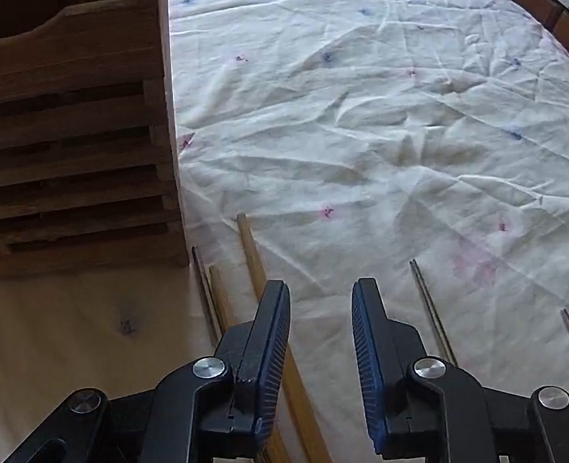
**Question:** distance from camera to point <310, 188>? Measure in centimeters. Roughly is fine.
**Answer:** 20 centimeters

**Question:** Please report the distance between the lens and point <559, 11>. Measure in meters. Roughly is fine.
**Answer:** 0.36 meters

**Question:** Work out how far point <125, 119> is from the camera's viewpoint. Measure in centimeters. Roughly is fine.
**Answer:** 10 centimeters

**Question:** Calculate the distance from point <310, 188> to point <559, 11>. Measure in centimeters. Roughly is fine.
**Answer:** 42 centimeters

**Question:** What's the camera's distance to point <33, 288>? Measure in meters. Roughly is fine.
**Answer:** 0.15 meters

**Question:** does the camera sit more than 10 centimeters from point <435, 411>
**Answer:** no

